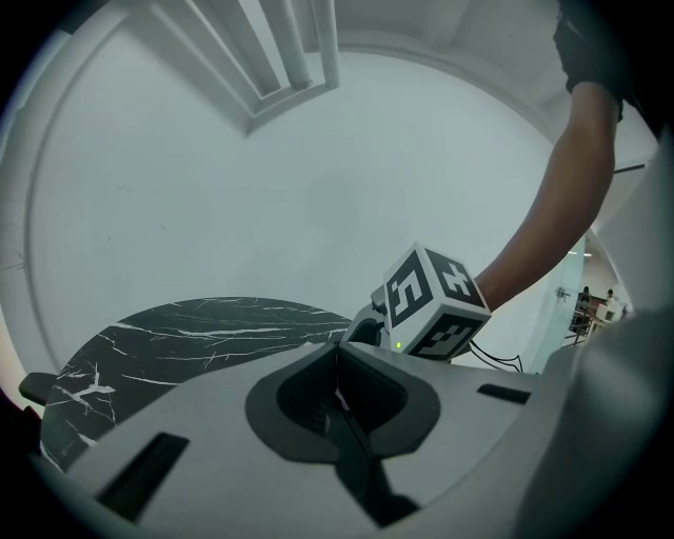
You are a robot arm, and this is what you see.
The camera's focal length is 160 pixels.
Question: Are the camera and pixel [199, 176] separated by more than 200 mm? Return a boolean.
Answer: true

Question: ok so pixel [310, 178] and pixel [228, 381], which one is further away from the camera in this shot
Answer: pixel [310, 178]

Question: Which sits in front relative to the camera, pixel [216, 341] or pixel [430, 298]?
Answer: pixel [430, 298]

